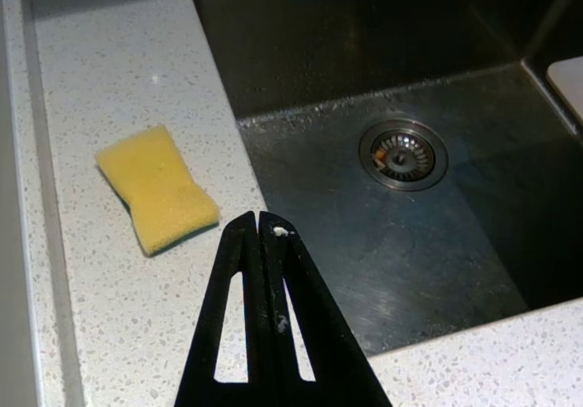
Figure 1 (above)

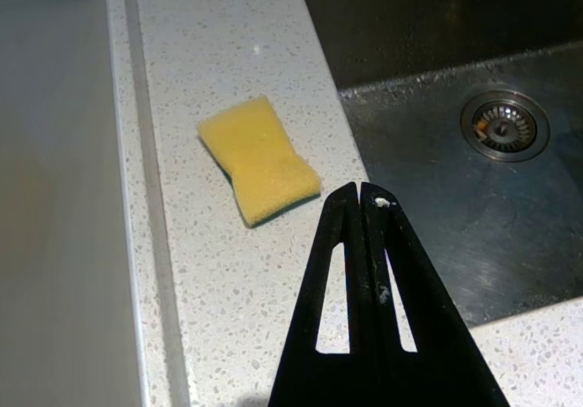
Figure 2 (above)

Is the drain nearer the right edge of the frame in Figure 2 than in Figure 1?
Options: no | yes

yes

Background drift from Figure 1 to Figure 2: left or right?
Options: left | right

right

